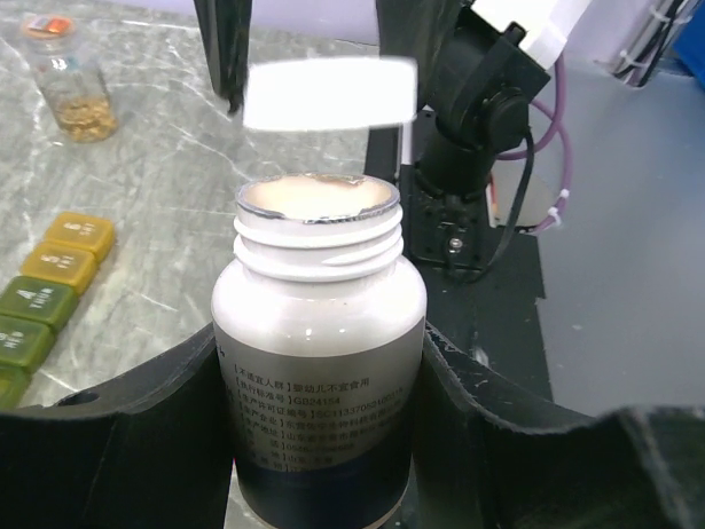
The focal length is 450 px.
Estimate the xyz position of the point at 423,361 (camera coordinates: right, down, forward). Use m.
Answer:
(0.017, 0.023, 0.108)

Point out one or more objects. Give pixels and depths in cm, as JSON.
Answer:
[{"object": "bottle", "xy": [320, 334], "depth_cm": 8.5}]

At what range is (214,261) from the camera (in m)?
0.35

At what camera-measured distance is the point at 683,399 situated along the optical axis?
1.061 ft

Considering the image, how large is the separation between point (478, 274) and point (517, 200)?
7.1cm

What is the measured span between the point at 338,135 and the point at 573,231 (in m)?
0.24

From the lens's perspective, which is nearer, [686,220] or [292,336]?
[292,336]

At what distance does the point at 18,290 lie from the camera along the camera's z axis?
286 mm

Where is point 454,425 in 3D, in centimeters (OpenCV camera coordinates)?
(1.8, 2.9, 8.0)

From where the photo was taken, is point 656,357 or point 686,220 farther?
point 686,220

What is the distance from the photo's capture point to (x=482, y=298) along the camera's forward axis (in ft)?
1.16

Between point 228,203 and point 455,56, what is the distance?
0.696 feet

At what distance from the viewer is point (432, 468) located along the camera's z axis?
0.10m

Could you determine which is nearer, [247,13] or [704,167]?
[247,13]

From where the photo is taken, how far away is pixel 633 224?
424 mm

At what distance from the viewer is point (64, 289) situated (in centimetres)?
29.1

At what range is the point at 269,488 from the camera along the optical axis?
0.342 feet

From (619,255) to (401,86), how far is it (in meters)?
0.39
